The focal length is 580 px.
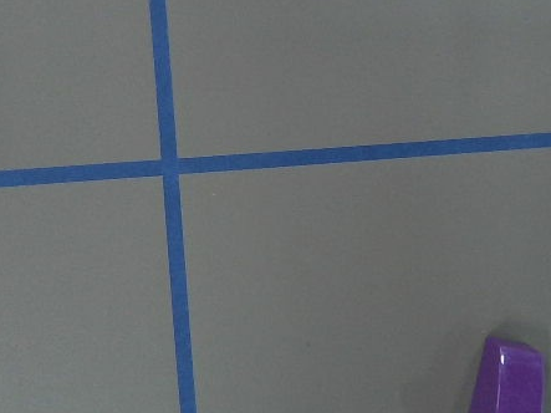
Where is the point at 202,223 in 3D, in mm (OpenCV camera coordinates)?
(-46, 10, 367)

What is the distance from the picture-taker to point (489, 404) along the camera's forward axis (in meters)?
0.366

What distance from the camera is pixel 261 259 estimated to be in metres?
0.372

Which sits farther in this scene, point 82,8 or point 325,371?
point 325,371

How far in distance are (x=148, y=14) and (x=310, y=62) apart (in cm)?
10.4

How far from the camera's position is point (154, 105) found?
0.360 meters

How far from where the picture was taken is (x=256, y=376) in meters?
0.377

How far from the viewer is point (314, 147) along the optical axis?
1.207 feet

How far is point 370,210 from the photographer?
374 mm

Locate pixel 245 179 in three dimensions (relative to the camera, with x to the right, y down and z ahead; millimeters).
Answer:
(-19, -17, 367)

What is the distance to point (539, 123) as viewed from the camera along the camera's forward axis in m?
0.376

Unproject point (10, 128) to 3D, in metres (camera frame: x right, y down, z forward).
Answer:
(-0.158, -0.047, 0.356)

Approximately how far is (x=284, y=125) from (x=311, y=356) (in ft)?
0.493

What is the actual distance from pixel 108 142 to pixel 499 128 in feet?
0.825

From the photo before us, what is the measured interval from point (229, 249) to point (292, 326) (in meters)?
0.065

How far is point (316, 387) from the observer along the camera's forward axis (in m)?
0.381

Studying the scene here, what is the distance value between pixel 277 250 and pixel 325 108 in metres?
0.096

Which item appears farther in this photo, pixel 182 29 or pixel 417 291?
pixel 417 291

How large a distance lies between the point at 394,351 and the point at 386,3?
0.747 ft

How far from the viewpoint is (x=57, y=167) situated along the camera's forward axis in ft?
1.179
